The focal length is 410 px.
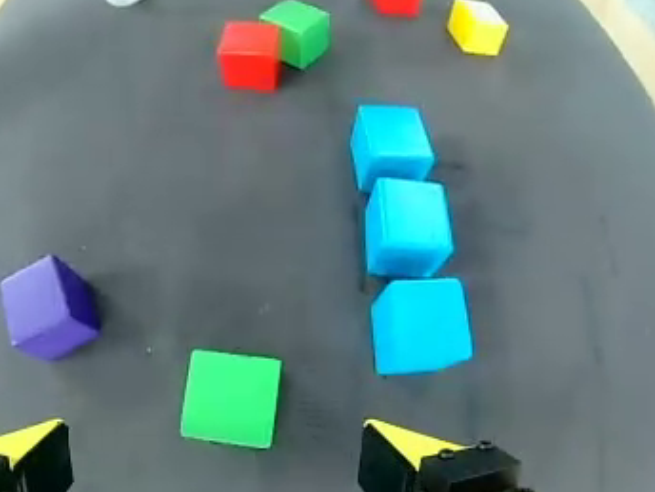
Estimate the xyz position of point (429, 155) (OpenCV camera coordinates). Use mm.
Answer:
(46, -40, 172)

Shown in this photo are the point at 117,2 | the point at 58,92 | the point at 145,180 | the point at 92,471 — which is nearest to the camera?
the point at 92,471

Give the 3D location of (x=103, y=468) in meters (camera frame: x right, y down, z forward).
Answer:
(-0.086, 0.090, 0.125)

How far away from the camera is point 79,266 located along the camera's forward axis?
0.16m

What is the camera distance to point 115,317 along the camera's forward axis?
0.504 feet

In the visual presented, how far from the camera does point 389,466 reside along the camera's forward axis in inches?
3.38

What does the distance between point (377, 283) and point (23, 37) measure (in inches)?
13.71

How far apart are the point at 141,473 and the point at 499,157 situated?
240 millimetres

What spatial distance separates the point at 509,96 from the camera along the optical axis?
0.799 feet

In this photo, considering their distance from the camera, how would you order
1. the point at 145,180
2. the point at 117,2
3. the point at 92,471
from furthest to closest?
the point at 117,2 → the point at 145,180 → the point at 92,471

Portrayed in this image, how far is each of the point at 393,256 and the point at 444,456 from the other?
0.09m

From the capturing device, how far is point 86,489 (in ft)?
0.39

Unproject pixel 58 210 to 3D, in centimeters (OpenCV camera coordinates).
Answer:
(-13.6, -2.1, 17.3)

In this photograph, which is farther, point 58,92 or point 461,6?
point 461,6

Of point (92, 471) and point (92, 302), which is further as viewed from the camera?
point (92, 302)

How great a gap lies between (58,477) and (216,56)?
0.790 feet

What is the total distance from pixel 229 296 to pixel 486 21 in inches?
9.75

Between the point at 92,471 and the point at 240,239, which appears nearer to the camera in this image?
the point at 92,471

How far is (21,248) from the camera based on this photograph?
161 millimetres

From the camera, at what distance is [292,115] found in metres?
0.21

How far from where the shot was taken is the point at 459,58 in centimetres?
25.4

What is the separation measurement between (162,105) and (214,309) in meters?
0.13

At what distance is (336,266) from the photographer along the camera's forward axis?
176mm
